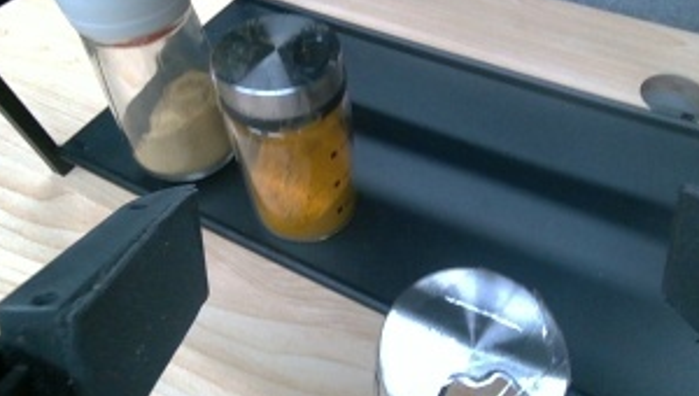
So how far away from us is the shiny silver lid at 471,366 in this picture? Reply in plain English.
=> The scene depth at the shiny silver lid at 471,366 is 0.131 m.
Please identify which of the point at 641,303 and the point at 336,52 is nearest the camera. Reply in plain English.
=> Looking at the point at 641,303 and the point at 336,52, what sits nearer the lens is the point at 336,52.
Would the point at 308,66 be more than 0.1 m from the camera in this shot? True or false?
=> True
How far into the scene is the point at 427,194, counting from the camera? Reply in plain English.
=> Relative to the camera, the point at 427,194 sits at a depth of 0.284 m.
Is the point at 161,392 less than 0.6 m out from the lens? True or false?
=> True
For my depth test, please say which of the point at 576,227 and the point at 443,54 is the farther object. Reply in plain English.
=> Seen from the camera, of the point at 576,227 and the point at 443,54 the further one is the point at 443,54.
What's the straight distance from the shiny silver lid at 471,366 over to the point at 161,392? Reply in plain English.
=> Straight-line distance, the shiny silver lid at 471,366 to the point at 161,392: 0.164 m.
